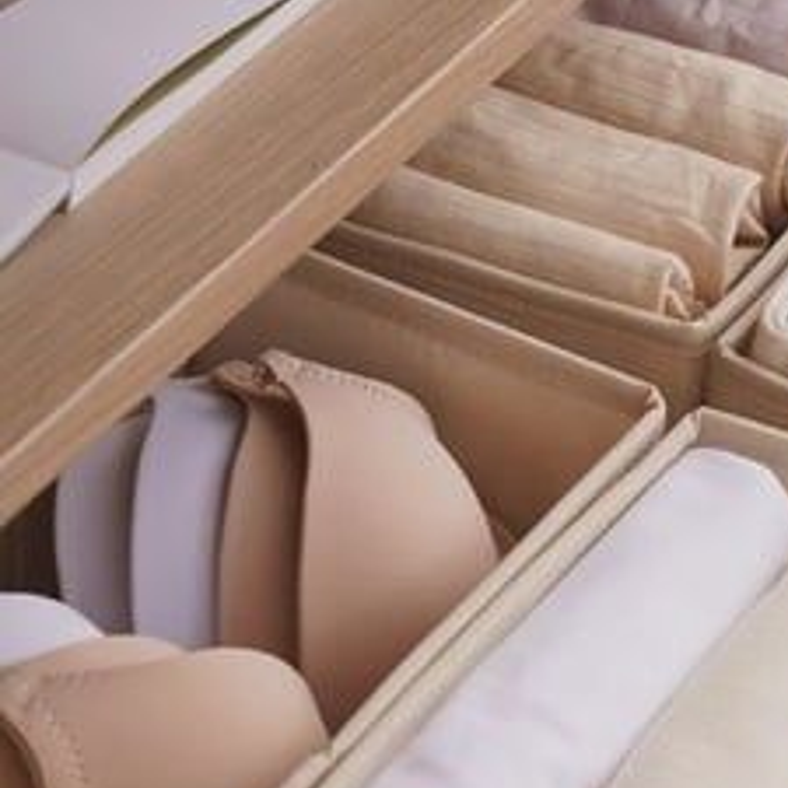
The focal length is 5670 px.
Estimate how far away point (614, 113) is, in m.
2.456
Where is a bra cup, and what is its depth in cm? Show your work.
Pixel: (376, 530)
Opposite edges: (358, 705), (369, 379)
Apparent size = sqrt((369 - 358)^2 + (705 - 379)^2) = 326 px
Real size ≈ 12.6 cm
Depth = focal length * real size / apparent size = 5670 * 12.6 / 326 = 219.1 cm
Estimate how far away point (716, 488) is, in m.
2.228
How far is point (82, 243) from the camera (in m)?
2.027
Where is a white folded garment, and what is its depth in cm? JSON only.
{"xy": [527, 737], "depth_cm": 211.4}
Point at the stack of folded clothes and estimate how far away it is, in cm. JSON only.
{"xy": [705, 85], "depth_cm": 244.0}
